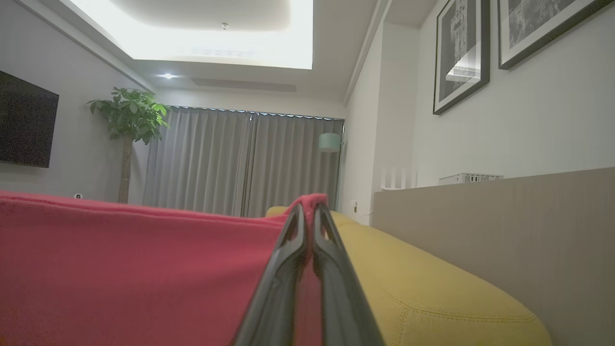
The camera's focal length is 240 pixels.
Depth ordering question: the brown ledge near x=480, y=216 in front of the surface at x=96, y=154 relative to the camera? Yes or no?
yes
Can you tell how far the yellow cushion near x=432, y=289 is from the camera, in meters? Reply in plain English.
The yellow cushion near x=432, y=289 sits about 0.40 meters away.
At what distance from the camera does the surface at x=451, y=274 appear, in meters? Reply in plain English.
The camera is 0.47 meters from the surface at x=451, y=274.
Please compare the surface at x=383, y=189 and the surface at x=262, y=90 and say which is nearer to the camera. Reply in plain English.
The surface at x=383, y=189 is nearer the lens.
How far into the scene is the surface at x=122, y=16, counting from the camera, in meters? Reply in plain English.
It's 2.34 meters away.
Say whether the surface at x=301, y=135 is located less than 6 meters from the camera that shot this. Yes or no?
yes
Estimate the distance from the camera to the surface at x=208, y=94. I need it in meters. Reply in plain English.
3.70 meters from the camera.
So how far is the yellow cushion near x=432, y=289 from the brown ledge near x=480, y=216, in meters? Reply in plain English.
roughly 0.33 meters
